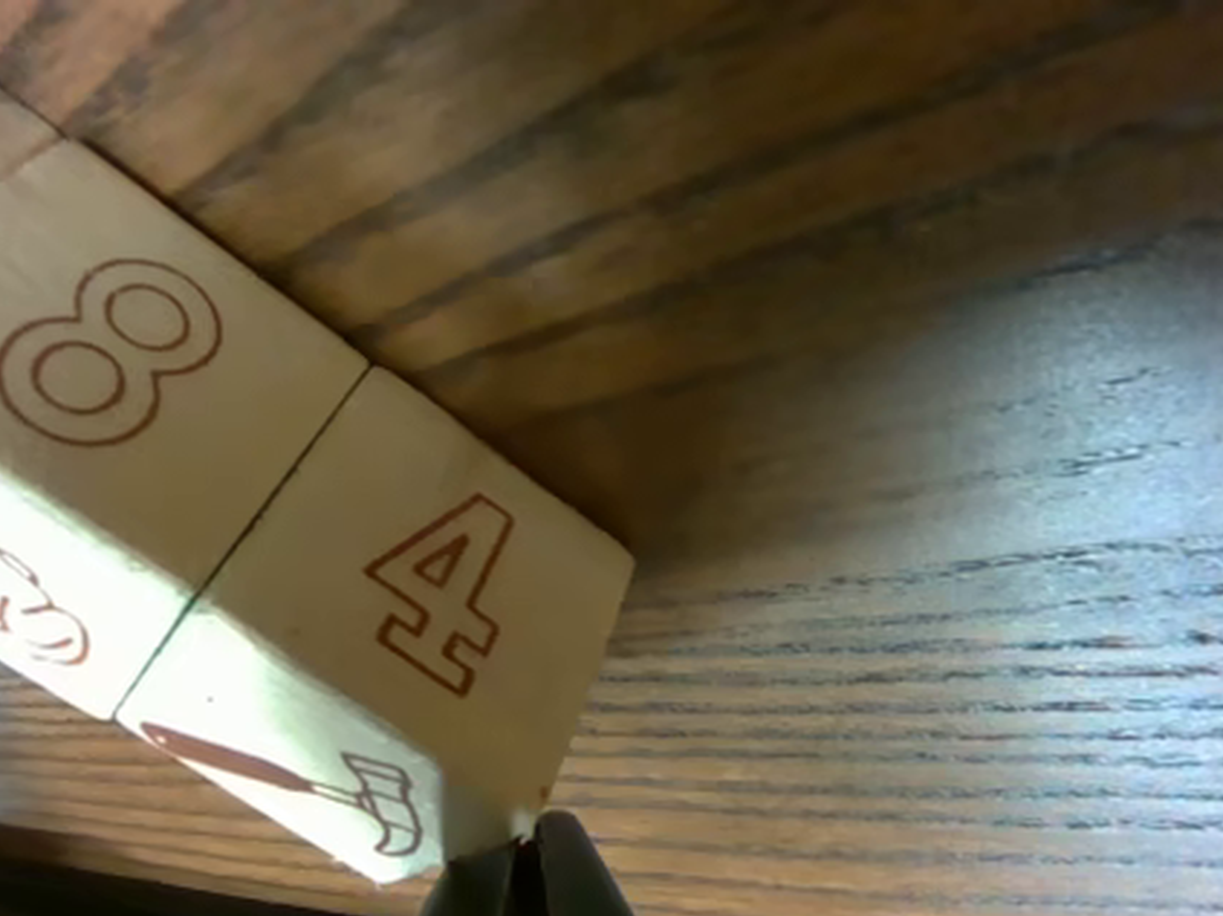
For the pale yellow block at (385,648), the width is 1.2 in.
